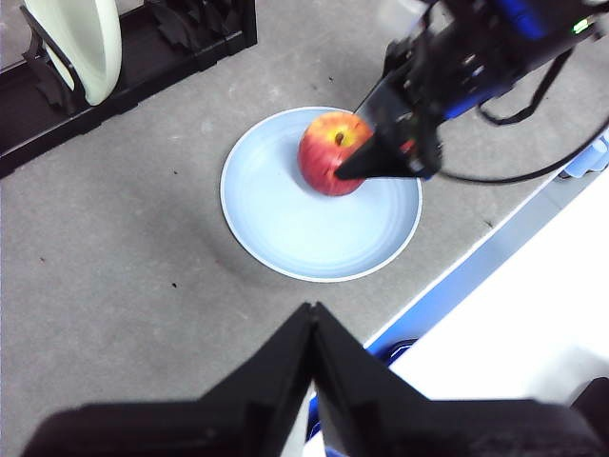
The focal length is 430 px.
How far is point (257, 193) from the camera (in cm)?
43.5
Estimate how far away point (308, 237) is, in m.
0.42
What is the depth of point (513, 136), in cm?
49.9
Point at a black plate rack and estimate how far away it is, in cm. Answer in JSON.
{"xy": [144, 49], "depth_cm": 50.9}
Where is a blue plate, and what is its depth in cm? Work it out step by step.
Position in the image: (286, 229)
Opposite edges: (243, 135), (386, 264)
Span in the image = √((386 − 243)² + (264 − 135)²) = 193 px
Real span ≈ 19.3 cm
Distance = focal length × real span / span in the image = 430 × 19.3 / 193 = 43.0 cm
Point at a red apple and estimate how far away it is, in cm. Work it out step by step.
Position in the image: (328, 157)
Opposite edges: (325, 194), (341, 111)
Span in the image = √((341 − 325)² + (194 − 111)²) = 85 px
Real span ≈ 8.1 cm
Distance = focal length × real span / span in the image = 430 × 8.1 / 85 = 41.0 cm
